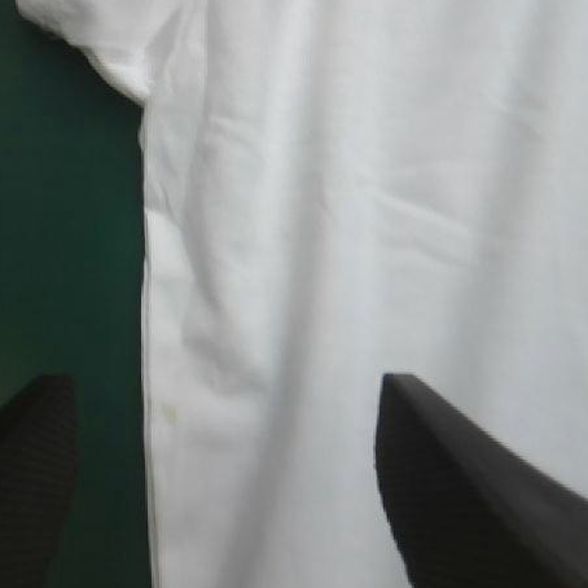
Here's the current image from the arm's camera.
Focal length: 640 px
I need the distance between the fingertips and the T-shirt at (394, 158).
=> around 13.3 cm
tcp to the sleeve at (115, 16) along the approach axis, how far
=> around 15.1 cm
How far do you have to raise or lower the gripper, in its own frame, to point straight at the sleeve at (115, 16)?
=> up by 6.9 cm
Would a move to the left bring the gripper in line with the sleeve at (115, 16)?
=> yes
